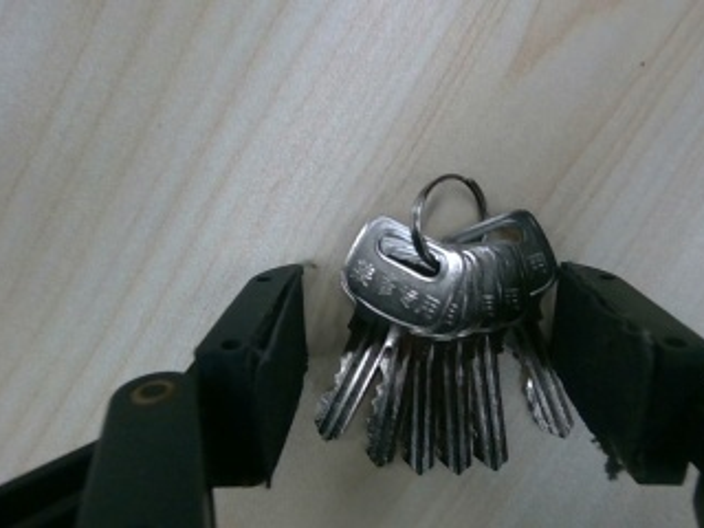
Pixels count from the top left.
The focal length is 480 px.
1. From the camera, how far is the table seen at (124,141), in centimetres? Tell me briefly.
From the viewpoint of this photo, the table seen at (124,141) is 11.5 centimetres away.
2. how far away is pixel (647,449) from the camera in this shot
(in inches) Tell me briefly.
Pixel (647,449) is at a depth of 2.6 inches.
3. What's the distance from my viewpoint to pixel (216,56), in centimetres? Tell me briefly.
The distance between the lens and pixel (216,56) is 11.2 centimetres.
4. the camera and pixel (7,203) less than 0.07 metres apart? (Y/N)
N
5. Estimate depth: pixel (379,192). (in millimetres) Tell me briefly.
Looking through the camera, pixel (379,192) is about 111 millimetres away.
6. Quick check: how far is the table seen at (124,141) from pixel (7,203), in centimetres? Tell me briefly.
The actual distance between the table seen at (124,141) and pixel (7,203) is close to 3.1 centimetres.
